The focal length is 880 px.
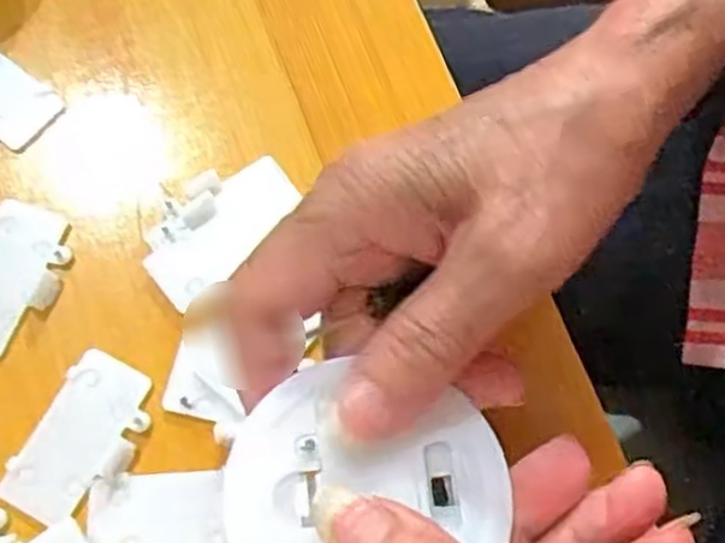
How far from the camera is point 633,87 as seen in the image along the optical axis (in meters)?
0.21

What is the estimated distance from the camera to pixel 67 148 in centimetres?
28.8

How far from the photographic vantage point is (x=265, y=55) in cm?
30.4

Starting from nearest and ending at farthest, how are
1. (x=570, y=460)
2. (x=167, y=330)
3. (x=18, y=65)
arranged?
1. (x=570, y=460)
2. (x=167, y=330)
3. (x=18, y=65)

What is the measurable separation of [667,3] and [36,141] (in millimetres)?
200

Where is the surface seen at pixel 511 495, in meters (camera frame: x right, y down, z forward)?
(0.036, 0.054, 0.215)

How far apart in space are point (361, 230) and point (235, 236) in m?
0.08

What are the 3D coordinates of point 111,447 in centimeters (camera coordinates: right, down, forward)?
(-7.2, 5.0, 25.9)

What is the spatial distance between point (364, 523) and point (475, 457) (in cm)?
3.4

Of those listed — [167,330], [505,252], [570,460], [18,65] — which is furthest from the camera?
[18,65]

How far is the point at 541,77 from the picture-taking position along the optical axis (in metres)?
0.21

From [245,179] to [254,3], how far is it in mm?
71

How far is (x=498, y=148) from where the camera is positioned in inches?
8.00

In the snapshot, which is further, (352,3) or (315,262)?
(352,3)

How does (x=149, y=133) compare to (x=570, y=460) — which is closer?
(x=570, y=460)

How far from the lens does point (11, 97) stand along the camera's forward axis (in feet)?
0.96

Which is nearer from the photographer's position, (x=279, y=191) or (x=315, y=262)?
(x=315, y=262)

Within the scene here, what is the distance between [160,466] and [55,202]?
91 millimetres

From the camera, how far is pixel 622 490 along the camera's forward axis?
0.21 meters

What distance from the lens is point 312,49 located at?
12.06 inches

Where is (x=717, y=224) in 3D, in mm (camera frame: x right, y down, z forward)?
(124, -17, 302)

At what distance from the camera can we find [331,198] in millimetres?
209

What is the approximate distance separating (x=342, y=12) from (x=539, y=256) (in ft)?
0.50
